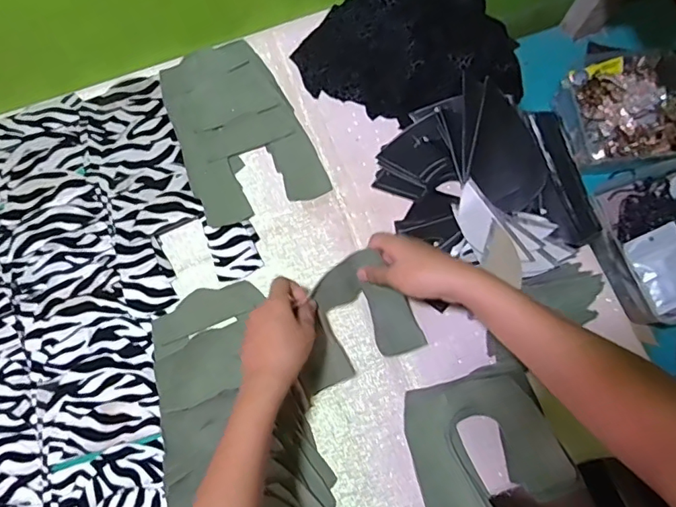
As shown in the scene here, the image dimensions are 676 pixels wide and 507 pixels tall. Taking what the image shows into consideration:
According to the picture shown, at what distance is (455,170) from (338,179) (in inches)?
5.29

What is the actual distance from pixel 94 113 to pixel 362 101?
0.34 metres

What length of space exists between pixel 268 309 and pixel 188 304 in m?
0.14

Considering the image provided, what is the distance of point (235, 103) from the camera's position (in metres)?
0.62

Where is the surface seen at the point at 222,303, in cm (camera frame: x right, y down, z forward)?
(-13.3, 5.8, 56.3)

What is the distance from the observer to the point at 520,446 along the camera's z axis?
530 millimetres

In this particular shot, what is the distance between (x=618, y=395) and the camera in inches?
14.94

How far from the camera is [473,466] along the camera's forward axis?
536 mm

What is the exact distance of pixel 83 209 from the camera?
1.870 ft

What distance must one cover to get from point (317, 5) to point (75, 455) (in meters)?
0.60

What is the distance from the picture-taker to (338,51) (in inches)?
25.52

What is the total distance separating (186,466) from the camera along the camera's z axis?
494 millimetres

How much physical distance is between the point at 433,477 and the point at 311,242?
0.924 feet

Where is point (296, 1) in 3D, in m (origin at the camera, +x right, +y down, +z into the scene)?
(-0.054, -0.311, 0.636)

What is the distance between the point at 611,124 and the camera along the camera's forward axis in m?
0.73

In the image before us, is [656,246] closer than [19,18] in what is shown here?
No

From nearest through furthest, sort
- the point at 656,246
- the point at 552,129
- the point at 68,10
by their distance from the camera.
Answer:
1. the point at 68,10
2. the point at 552,129
3. the point at 656,246

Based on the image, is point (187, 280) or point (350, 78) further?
point (350, 78)

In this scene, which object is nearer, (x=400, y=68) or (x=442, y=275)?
(x=442, y=275)

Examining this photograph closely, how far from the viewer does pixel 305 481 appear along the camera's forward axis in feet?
1.67

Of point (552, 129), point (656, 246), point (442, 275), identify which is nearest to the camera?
point (442, 275)

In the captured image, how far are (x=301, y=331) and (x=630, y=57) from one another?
65.0 cm

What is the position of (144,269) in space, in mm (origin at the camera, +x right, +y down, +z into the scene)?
(-222, 19, 560)
